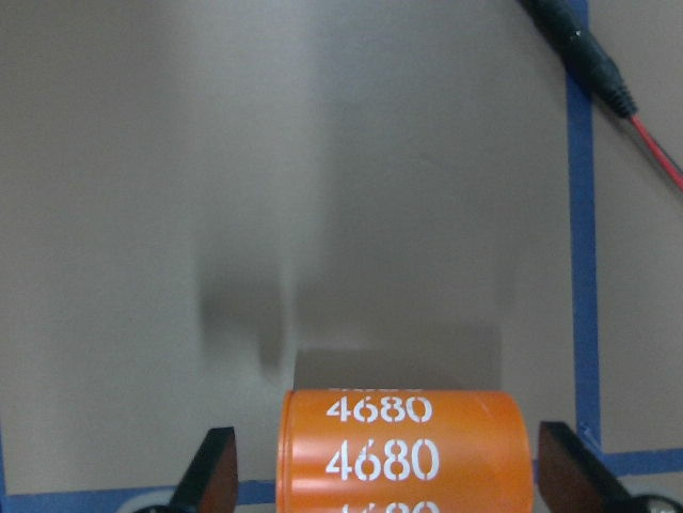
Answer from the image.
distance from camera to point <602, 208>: 19.4 cm.
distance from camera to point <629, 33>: 19.1 cm.
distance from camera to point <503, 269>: 19.5 cm.
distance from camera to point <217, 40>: 18.9 cm.
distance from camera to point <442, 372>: 19.6 cm.
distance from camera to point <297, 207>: 19.3 cm.
